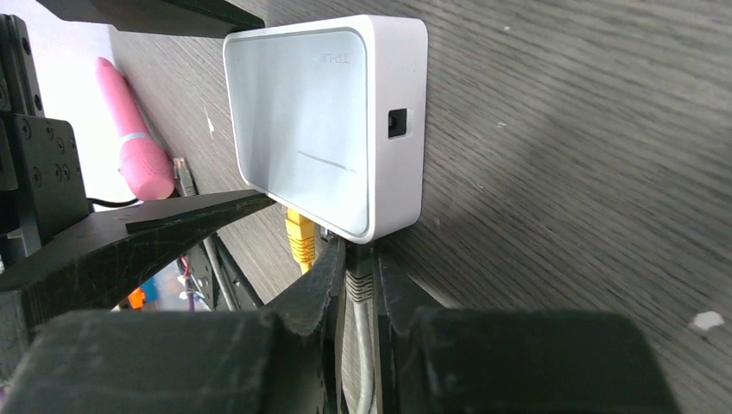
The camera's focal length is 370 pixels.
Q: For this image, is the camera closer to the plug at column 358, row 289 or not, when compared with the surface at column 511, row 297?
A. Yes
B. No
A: B.
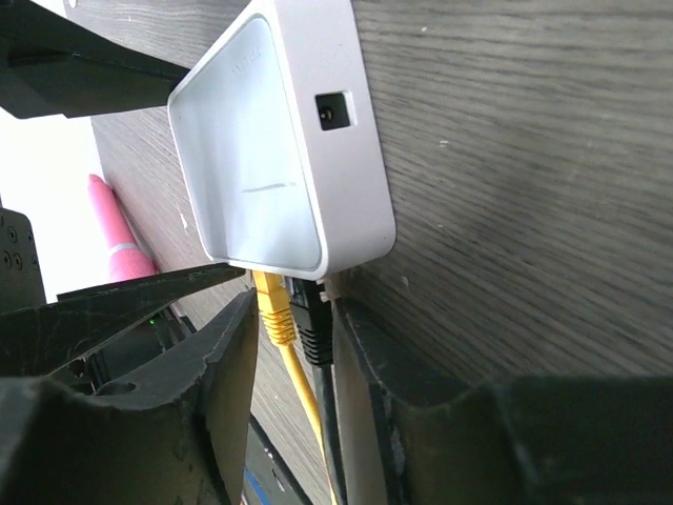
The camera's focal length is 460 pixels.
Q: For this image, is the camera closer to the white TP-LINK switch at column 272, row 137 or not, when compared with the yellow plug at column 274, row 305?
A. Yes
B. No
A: A.
